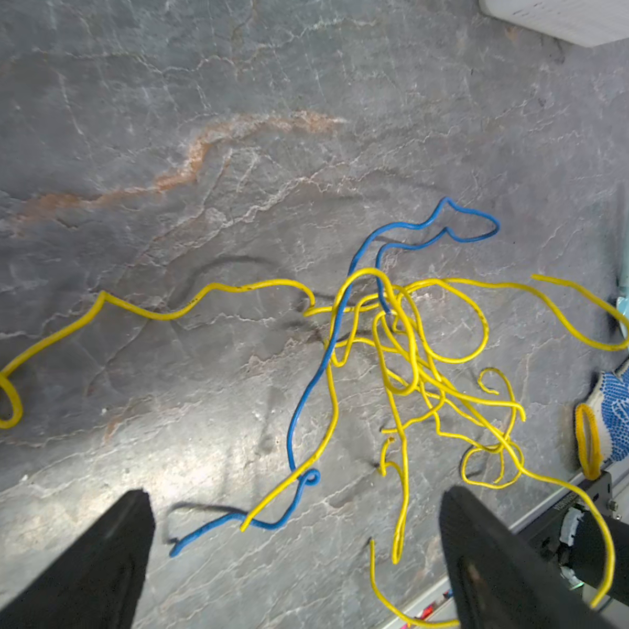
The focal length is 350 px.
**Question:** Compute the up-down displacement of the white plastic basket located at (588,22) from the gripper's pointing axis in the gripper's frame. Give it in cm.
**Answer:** 15.5 cm up

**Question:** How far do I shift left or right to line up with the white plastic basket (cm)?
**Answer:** 25.1 cm to the right

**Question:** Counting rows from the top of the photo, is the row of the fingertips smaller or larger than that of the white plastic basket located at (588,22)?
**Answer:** larger

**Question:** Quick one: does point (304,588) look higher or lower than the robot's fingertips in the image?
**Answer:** lower

